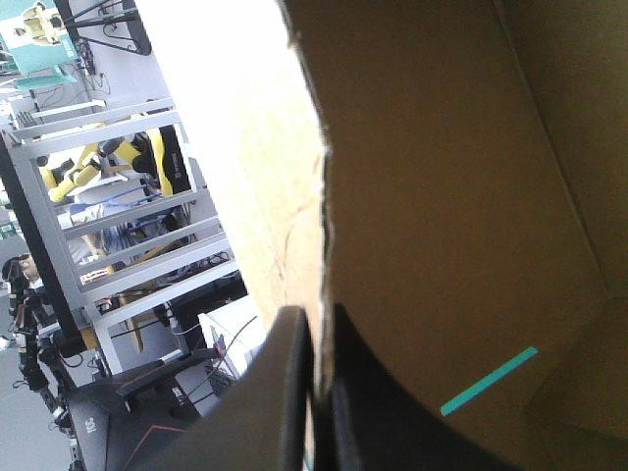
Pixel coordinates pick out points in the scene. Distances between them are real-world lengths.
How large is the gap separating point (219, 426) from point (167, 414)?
5.546 feet

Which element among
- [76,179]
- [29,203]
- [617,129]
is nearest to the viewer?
[617,129]

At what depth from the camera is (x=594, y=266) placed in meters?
0.242

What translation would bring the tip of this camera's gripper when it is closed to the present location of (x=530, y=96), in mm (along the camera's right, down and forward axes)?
(108, -89, 124)

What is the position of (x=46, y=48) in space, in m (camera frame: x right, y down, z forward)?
(-1.477, -0.916, 2.757)

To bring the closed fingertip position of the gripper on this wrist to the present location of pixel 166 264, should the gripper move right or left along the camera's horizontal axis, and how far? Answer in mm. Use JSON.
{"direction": "left", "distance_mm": 568}

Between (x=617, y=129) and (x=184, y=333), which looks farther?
(x=184, y=333)

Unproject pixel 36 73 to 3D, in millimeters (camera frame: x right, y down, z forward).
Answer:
(-1658, -842, 2983)

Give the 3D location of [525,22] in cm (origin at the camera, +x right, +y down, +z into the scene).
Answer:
(10.3, -9.1, 23.4)

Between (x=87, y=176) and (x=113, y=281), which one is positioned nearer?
(x=113, y=281)

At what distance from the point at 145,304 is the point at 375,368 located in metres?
1.974

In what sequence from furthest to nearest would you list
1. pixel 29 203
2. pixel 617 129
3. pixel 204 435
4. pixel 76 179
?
pixel 76 179
pixel 29 203
pixel 617 129
pixel 204 435

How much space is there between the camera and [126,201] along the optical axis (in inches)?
141.18

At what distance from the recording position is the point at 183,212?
341.4 centimetres

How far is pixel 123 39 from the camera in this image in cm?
343.7

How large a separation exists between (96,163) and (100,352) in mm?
1481

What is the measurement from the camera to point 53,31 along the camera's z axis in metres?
2.753

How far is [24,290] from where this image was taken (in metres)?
2.055

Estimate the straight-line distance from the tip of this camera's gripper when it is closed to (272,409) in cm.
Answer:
4.8

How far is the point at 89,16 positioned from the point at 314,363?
3.897 metres

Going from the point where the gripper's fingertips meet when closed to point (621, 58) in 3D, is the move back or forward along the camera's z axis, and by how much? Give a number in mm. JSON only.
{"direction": "forward", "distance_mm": 84}

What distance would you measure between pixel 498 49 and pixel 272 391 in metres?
0.219

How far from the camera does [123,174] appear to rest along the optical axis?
3528 mm

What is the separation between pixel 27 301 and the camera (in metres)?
1.990

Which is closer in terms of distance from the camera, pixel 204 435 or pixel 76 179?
pixel 204 435

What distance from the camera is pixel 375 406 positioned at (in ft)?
0.241

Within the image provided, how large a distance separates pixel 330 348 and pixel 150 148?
3368 millimetres
